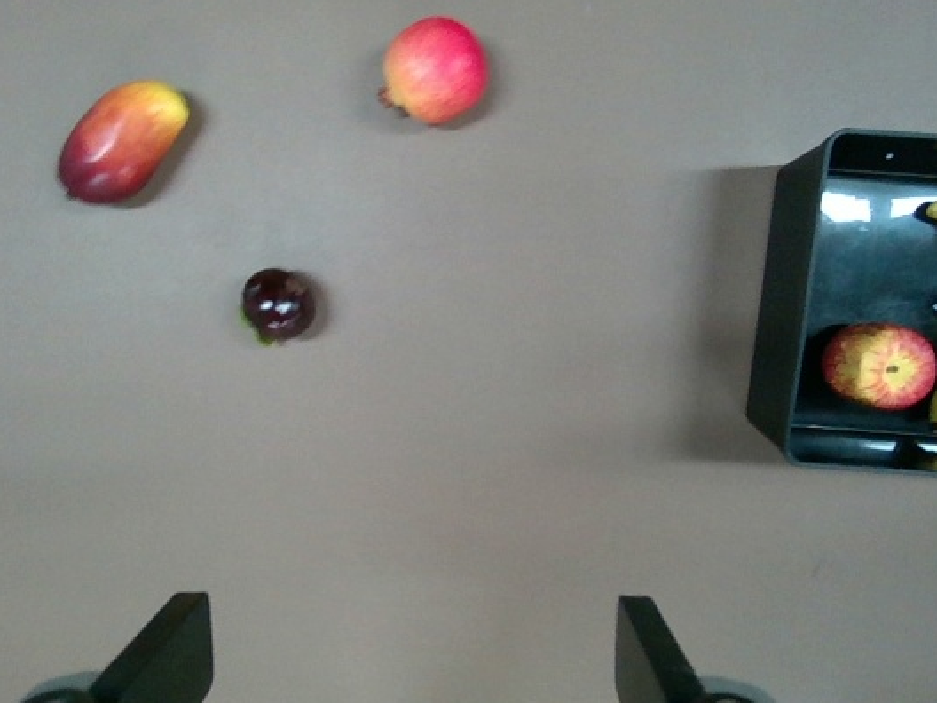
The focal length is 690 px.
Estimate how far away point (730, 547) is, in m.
0.623
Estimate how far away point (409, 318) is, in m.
0.602
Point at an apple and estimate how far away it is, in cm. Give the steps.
Position in the image: (879, 364)
Edge pixels: (873, 406), (885, 324)
Apparent span = sqrt((885 - 873)**2 + (406 - 324)**2) = 83 px
Actual span ~ 6.5 cm
Distance = focal length * actual span / apparent span = 690 * 6.5 / 83 = 54.0 cm
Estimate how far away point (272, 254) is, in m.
0.598
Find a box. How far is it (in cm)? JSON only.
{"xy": [854, 249], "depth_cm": 57.9}
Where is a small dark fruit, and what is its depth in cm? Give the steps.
Position in the image: (279, 306)
Edge pixels: (266, 269), (289, 338)
Apparent span = sqrt((289 - 266)**2 + (338 - 269)**2) = 73 px
Actual span ~ 5.8 cm
Distance = focal length * actual span / apparent span = 690 * 5.8 / 73 = 54.8 cm
